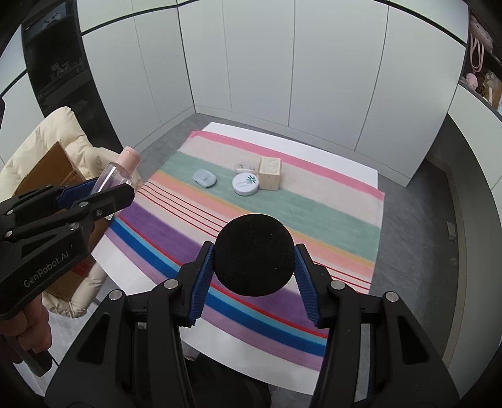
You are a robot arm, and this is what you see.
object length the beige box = 2.7 in.
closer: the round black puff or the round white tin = The round black puff.
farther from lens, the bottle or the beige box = The beige box.
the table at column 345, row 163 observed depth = 18.2 in.
